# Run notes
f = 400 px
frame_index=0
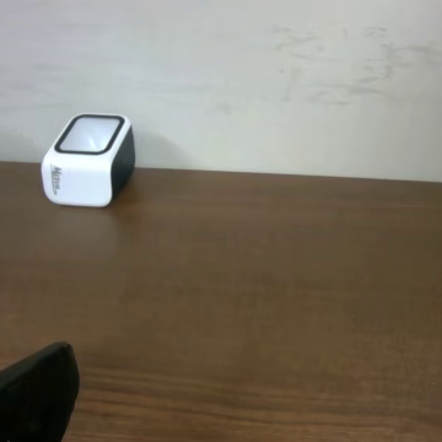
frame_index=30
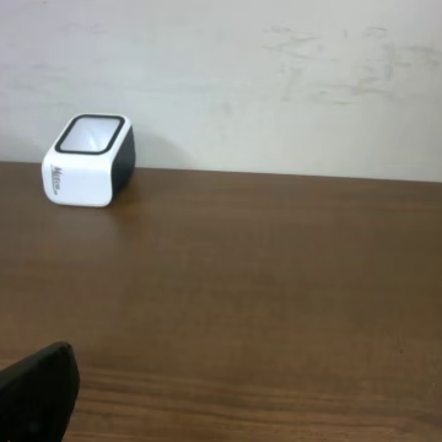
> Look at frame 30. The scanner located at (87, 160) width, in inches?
Roughly 4.6 in
